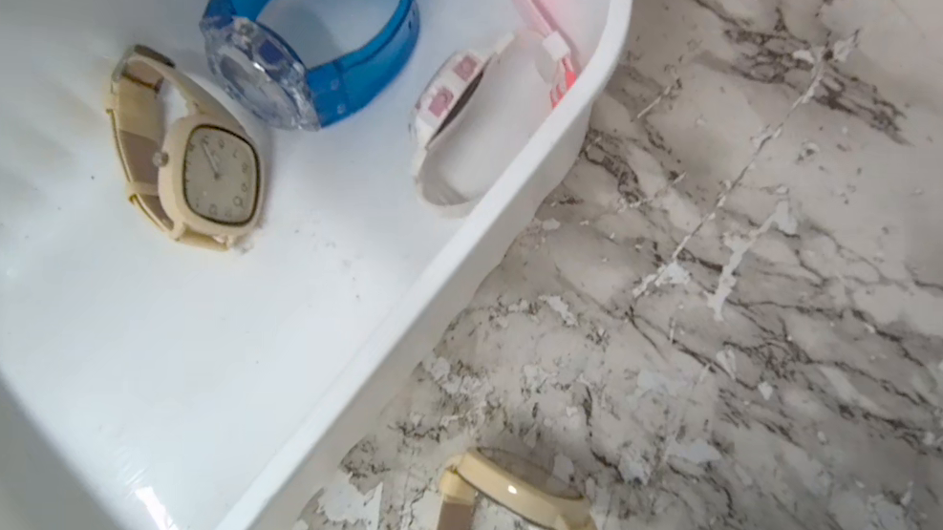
**Question:** Looking at the beige round-faced watch near (x=192, y=169), how wide is it?
a) 19 mm
b) 13 mm
c) 41 mm
d) 28 mm
**Answer:** c)

**Question:** which one is more distant the beige round-faced watch near (x=192, y=169) or the beige strap near (x=473, y=475)
a) the beige round-faced watch
b) the beige strap
**Answer:** a)

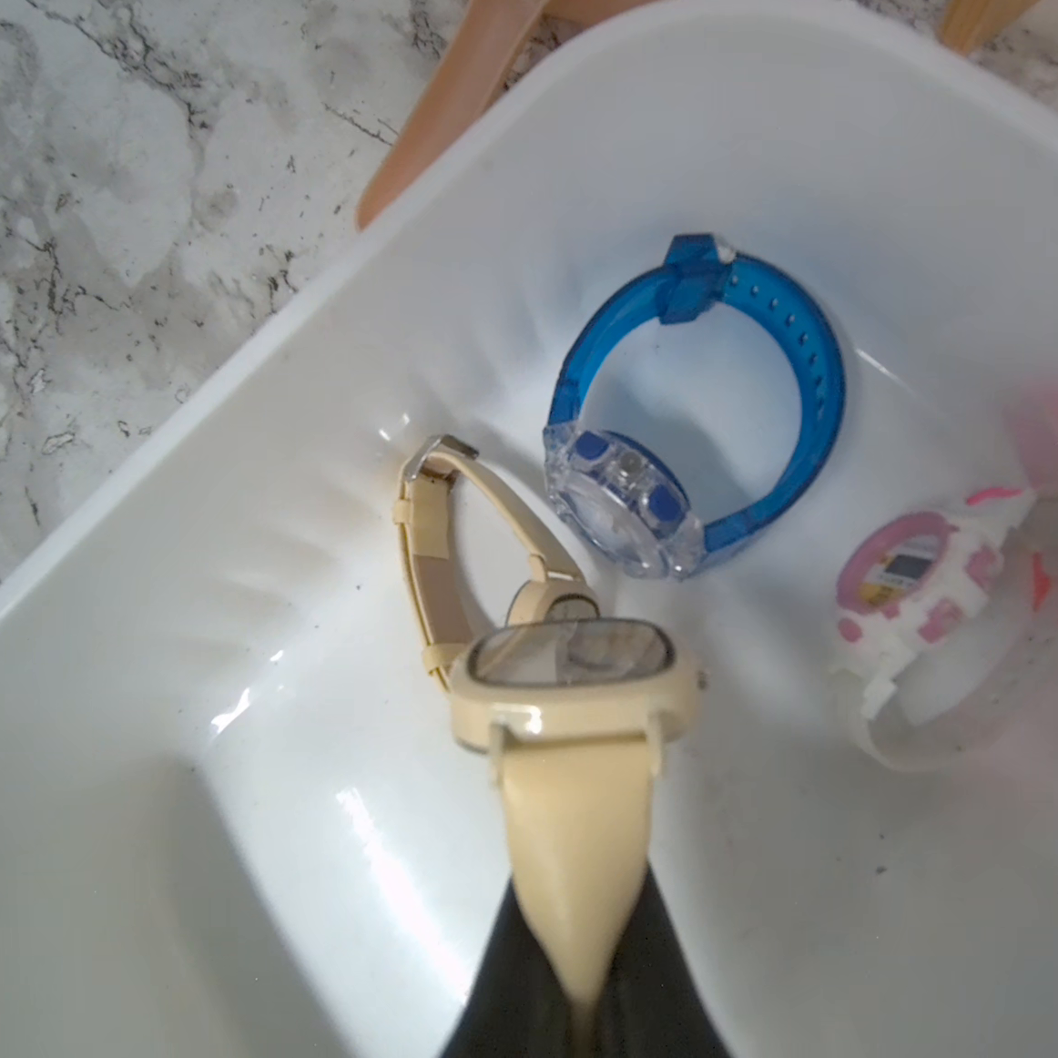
**Question:** Looking at the blue watch, how wide is it?
a) 75 mm
b) 123 mm
**Answer:** a)

**Question:** which one is more distant the blue watch or the beige strap near (x=585, y=794)
a) the blue watch
b) the beige strap
**Answer:** a)

